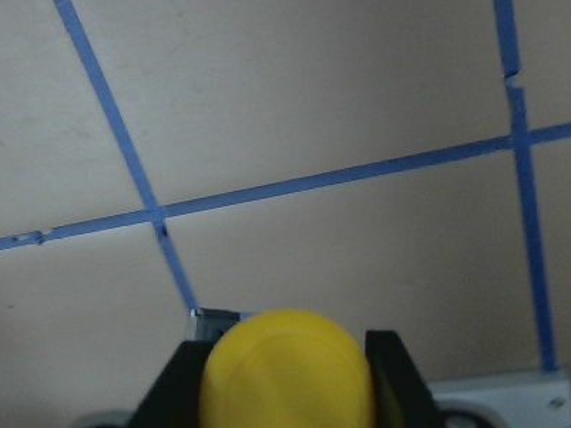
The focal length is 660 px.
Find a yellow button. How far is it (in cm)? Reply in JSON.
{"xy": [285, 398], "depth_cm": 13.7}
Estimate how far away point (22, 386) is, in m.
0.565
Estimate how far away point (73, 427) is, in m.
0.578
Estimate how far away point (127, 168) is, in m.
0.442
